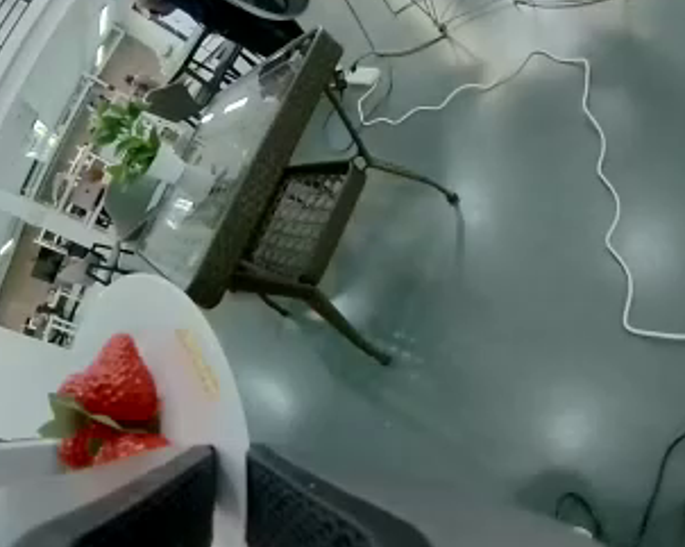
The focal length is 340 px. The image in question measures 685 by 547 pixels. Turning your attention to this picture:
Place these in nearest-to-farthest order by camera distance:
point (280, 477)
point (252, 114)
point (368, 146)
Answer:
point (280, 477) < point (252, 114) < point (368, 146)

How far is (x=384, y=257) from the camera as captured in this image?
3.776 ft

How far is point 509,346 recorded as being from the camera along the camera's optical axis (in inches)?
31.63

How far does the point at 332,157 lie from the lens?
1.57m

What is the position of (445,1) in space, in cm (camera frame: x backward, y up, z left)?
(-144.6, 126.6, -56.3)

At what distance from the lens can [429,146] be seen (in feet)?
3.96

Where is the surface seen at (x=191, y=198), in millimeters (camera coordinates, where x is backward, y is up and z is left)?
(-768, 187, 357)

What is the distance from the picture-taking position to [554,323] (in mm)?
757

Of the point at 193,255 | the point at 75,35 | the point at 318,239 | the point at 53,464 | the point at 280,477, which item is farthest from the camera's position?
the point at 75,35

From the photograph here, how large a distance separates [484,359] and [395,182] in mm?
686

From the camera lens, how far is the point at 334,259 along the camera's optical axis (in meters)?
1.29

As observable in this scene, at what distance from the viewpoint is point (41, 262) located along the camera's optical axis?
4.09 meters

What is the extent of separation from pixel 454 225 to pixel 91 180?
8.496 ft

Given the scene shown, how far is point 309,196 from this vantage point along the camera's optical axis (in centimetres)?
100.4

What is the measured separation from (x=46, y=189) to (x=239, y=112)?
15.734ft

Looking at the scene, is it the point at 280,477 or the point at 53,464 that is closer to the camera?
the point at 280,477

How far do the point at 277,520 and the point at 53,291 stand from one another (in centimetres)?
629.1

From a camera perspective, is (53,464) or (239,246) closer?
(53,464)

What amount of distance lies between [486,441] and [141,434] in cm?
80.7

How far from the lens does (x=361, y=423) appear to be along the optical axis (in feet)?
3.11

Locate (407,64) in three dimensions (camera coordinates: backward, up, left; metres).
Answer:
(-1.465, 0.922, -0.329)

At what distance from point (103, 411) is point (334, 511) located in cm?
10.4

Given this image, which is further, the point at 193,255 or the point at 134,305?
the point at 193,255
